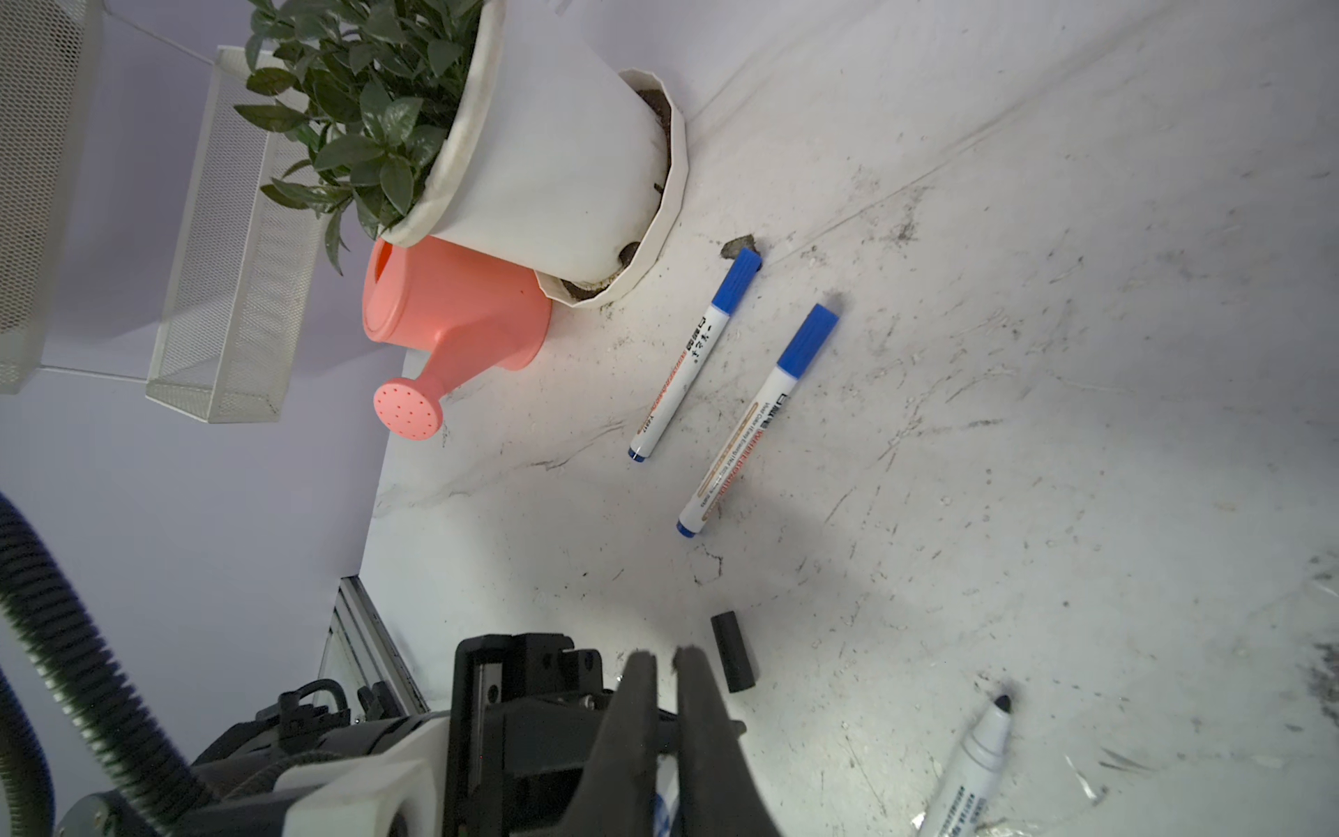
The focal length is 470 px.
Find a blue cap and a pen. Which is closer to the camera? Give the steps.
Blue cap: pixel (820, 321), depth ≈ 22.5 cm
Pen: pixel (746, 266), depth ≈ 25.9 cm
Depths: 22.5 < 25.9
Answer: blue cap
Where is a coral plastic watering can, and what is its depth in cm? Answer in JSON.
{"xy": [457, 303], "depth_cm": 34.8}
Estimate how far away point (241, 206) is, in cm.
50.2
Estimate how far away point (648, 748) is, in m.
0.07
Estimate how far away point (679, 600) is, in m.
0.28
